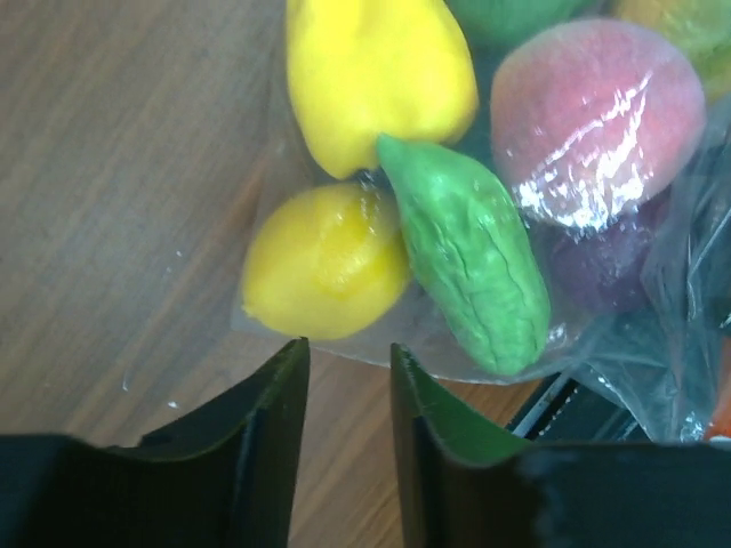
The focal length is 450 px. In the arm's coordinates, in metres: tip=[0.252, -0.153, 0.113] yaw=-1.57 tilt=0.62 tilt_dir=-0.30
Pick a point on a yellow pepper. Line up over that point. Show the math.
Yellow pepper: pixel (377, 67)
Going straight down, the gripper lands at: (336, 323)
Error right in the picture ≈ 0.015 m
Error up in the picture ≈ 0.092 m
Picture right, in the arm's axes = (cos(yaw), sin(yaw)) = (cos(-1.57), sin(-1.57)) = (0.001, -1.000)
Picture up, in the arm's axes = (-sin(yaw), cos(yaw)) = (1.000, 0.001)
Move = error right × picture right + error up × picture up = 0.015 × (0.001, -1.000) + 0.092 × (1.000, 0.001) = (0.092, -0.015) m
Target = tip + move = (0.252, -0.153) + (0.092, -0.015) = (0.344, -0.168) m
Length of the move = √(0.092² + (-0.015)²) = 0.093 m
Lined up already (within 0.02 m)? 0.093 ≥ 0.02, so no
